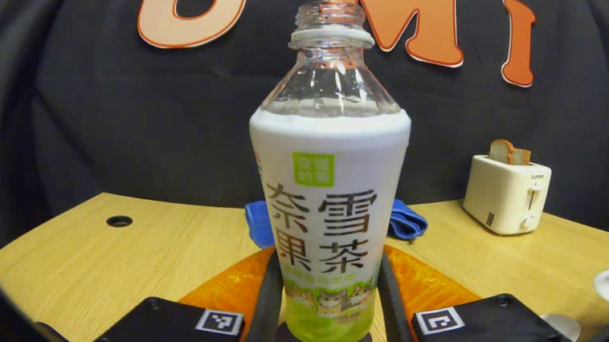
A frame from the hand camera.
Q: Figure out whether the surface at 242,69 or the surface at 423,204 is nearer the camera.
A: The surface at 242,69
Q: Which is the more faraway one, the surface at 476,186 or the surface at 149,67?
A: The surface at 476,186
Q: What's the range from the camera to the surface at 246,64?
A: About 42.8 cm
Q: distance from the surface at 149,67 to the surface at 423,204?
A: About 71.7 cm
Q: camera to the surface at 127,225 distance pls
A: About 37.9 cm
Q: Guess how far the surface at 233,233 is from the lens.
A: About 43.0 cm
